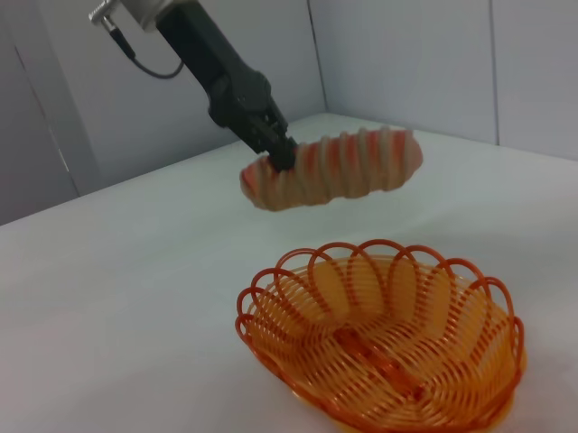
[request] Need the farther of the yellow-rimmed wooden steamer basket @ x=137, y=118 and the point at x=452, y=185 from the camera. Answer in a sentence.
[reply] I don't see any yellow-rimmed wooden steamer basket in this image.
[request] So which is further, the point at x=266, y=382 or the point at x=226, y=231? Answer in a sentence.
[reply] Looking at the point at x=266, y=382 and the point at x=226, y=231, the one further back is the point at x=226, y=231.
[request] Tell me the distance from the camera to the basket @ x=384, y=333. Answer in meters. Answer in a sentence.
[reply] In camera coordinates, the basket @ x=384, y=333 has a depth of 0.357 m.
